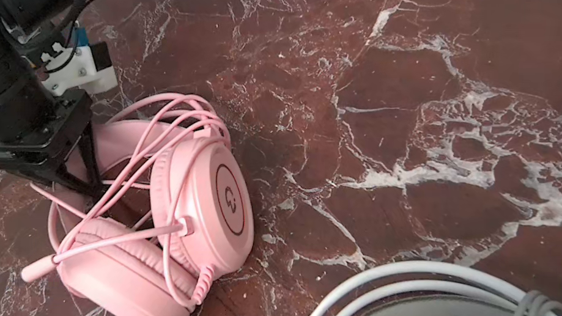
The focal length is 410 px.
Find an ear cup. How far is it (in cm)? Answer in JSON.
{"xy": [211, 184], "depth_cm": 27.8}
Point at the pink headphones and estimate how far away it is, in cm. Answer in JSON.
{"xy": [146, 280], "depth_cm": 27.6}
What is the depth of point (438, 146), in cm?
33.6
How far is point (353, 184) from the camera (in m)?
0.344
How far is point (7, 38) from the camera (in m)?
0.319
